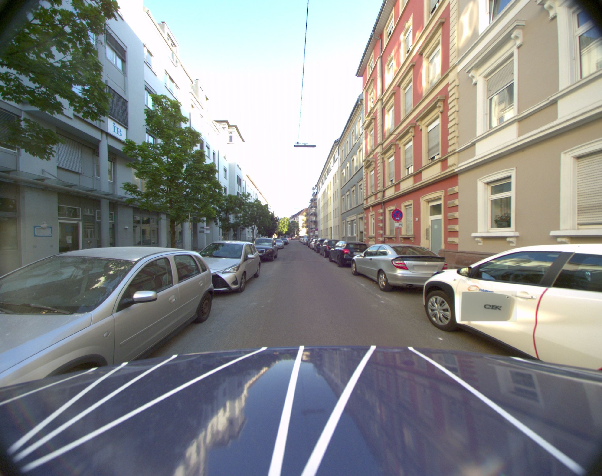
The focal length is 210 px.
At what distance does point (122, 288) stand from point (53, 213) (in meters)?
10.4

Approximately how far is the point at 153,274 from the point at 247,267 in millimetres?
4207

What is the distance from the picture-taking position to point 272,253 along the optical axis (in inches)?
572

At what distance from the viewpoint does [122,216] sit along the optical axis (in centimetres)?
1218

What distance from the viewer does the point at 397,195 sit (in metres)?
13.6

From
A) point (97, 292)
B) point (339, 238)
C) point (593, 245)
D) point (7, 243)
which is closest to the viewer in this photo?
point (97, 292)

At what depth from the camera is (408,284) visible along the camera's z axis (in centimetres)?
540

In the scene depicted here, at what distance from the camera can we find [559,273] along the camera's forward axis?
2.12 meters

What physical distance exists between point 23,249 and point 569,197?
17067mm

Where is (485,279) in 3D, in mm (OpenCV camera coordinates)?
(2401, 514, 2777)

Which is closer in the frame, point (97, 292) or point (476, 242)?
point (97, 292)

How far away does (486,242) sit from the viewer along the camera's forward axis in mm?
7503

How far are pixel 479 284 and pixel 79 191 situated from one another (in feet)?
49.3

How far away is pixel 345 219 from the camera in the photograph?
28.1 metres

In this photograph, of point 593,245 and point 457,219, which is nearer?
point 593,245

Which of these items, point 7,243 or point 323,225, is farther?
point 323,225

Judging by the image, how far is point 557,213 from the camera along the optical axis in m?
5.49

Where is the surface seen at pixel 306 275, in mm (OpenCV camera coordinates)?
(213, 1563, 9387)

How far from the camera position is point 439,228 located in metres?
10.4

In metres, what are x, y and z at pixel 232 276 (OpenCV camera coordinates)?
(-1.97, 1.00, 5.95)

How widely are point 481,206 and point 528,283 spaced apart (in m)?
6.98

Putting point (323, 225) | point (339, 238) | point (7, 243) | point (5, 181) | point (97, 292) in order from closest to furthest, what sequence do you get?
point (97, 292) < point (5, 181) < point (7, 243) < point (339, 238) < point (323, 225)

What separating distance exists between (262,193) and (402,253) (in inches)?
2391
